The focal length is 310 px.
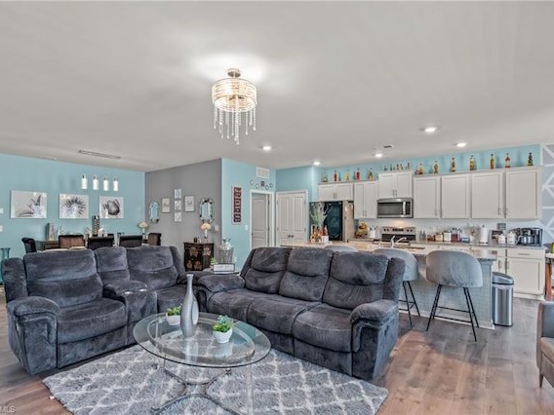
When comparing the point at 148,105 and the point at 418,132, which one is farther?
the point at 418,132

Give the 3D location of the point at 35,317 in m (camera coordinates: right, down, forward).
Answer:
(-1.91, 0.87, 2.53)

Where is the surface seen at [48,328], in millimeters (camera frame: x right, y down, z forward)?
(-1847, 983, 2586)

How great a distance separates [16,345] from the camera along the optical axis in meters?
2.65

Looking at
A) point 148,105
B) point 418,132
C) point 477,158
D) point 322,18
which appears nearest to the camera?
point 322,18

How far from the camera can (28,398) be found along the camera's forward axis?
229 cm

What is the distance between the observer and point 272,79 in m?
2.90

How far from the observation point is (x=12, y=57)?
256 centimetres

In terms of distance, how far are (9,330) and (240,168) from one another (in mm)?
5015

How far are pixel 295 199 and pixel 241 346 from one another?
19.0 feet

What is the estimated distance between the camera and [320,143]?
17.4ft

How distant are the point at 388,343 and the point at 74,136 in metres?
5.23

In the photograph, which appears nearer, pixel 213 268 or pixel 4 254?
pixel 213 268

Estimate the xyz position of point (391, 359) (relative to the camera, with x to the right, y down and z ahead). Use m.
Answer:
(1.06, 1.42, 2.87)

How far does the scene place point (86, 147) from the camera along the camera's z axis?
225 inches

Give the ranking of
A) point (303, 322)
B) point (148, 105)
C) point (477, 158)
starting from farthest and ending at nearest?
1. point (477, 158)
2. point (148, 105)
3. point (303, 322)

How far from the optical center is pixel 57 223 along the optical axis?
7.17 metres

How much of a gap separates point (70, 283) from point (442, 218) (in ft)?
19.9

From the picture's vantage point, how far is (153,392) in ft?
7.57

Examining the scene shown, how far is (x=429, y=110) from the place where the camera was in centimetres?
365

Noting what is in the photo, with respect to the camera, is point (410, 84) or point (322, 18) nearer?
point (322, 18)

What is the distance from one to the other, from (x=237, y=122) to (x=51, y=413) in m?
2.71

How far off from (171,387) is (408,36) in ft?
10.2
